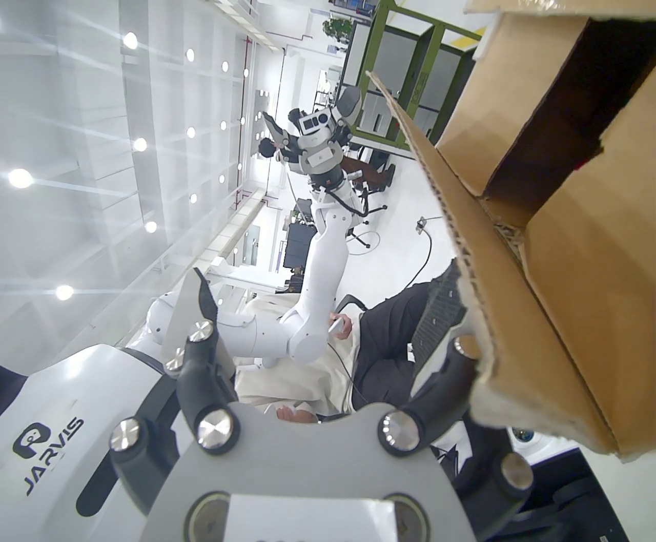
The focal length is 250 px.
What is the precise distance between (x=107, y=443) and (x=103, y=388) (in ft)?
0.215

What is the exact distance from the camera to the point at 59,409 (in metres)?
0.243

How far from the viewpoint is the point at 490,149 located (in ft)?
0.633

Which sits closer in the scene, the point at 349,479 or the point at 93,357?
the point at 349,479

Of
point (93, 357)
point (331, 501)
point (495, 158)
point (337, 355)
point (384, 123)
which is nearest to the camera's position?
point (331, 501)

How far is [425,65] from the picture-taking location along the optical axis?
1.164m

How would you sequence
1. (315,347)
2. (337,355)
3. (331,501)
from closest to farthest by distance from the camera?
(331,501) < (315,347) < (337,355)

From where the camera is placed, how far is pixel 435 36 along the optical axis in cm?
108.1

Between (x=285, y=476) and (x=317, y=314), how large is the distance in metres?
0.522

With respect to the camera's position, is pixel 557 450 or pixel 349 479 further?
pixel 557 450

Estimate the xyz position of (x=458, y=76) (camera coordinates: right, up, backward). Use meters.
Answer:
(0.867, 1.113, -1.353)

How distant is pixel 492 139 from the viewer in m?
0.192

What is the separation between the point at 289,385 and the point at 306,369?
86 mm

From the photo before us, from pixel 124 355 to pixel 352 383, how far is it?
0.750 metres

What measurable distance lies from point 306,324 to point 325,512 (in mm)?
531

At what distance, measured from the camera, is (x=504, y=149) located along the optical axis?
17.9 centimetres

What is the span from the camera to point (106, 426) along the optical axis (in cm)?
24.2

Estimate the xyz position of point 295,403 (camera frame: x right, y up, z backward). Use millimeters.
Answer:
(-70, -537, -940)

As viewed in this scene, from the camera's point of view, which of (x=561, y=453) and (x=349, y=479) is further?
(x=561, y=453)

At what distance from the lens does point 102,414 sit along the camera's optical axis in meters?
0.249

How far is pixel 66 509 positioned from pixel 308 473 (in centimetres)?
31.4

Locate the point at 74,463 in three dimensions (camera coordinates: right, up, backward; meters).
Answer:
(-0.224, -0.187, -0.211)

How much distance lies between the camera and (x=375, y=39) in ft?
3.788
